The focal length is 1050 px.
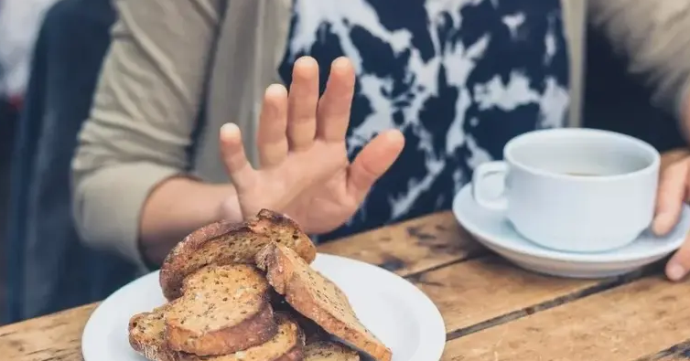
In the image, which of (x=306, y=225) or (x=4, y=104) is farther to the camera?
(x=4, y=104)

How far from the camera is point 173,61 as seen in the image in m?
1.22

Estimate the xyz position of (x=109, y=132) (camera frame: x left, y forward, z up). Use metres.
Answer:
(0.27, 1.20, 0.06)

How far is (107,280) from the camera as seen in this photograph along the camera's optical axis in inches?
58.0

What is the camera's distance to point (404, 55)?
128 centimetres

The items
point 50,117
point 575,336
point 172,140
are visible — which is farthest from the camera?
point 50,117

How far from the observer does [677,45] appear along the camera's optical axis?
1403 millimetres

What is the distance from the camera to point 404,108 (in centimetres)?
130

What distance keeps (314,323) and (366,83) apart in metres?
0.52

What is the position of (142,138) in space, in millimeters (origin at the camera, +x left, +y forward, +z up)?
(236, 1208, 49)

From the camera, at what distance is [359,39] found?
4.11ft

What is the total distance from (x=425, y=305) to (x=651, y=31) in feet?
2.40

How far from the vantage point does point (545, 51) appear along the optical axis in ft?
4.47

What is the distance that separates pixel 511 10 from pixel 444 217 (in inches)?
14.1

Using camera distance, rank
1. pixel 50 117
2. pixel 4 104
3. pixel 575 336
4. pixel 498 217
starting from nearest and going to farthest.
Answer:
pixel 575 336
pixel 498 217
pixel 50 117
pixel 4 104

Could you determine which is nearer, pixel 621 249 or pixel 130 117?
pixel 621 249

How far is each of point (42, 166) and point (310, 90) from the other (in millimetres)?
798

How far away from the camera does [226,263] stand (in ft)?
2.76

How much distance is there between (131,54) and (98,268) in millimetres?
418

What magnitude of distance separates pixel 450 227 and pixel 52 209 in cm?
73

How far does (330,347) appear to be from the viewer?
779mm

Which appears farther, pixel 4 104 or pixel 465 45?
pixel 4 104

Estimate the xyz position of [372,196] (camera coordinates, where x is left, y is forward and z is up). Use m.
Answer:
(-0.03, 1.32, -0.02)
